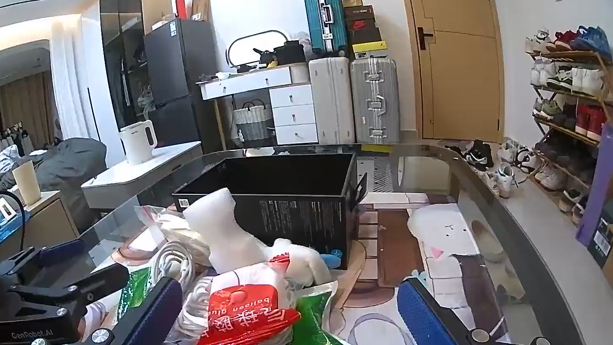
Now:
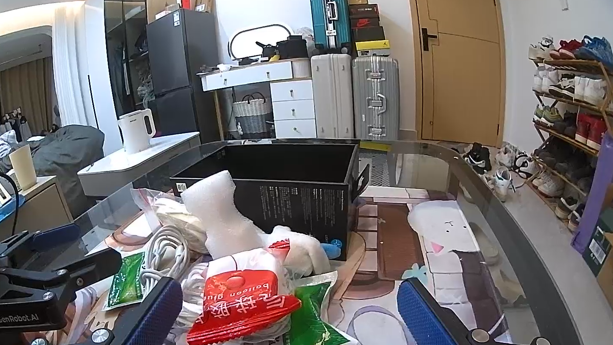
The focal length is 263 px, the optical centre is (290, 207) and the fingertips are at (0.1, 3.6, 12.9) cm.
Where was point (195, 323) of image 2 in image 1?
[201, 336]
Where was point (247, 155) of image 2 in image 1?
[247, 167]
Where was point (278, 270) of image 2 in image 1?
[278, 283]
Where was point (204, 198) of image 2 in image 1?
[206, 215]
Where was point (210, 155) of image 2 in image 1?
[211, 168]
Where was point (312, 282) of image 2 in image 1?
[314, 292]
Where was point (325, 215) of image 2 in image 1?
[324, 227]
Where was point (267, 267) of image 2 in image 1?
[268, 282]
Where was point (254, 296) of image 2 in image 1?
[255, 311]
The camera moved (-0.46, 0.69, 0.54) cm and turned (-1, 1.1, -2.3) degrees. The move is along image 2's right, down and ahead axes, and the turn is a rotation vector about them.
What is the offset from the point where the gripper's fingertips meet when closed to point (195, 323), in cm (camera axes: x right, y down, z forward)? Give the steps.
Match in image 1: (201, 336)
Lens distortion: too large to triangulate
Depth ≈ 11.7 cm
Right of the camera ≈ -4.8 cm
Down from the camera ≈ 5.8 cm
From the fingertips = (right, down, depth) − fingertips = (-4.8, 5.8, 11.7) − (0.1, 3.6, 12.9) = (-4.9, 2.2, -1.2) cm
If I closed now, would that point be between the fingertips? maybe
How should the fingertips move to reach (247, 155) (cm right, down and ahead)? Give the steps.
Match in image 1: (247, 167)
Lens distortion: small
With the camera's turn undone = (247, 167) rotated by (1, -1.1, 2.3) degrees = (243, 160)
Parallax in y = 160 − 155 = 5 px, too small to triangulate
Depth ≈ 32.9 cm
Right of the camera ≈ -5.5 cm
Down from the camera ≈ -6.8 cm
From the fingertips = (right, down, depth) − fingertips = (-5.5, -6.8, 32.9) − (0.1, 3.6, 12.9) = (-5.6, -10.4, 20.0) cm
If I closed now, would that point be between the fingertips? no
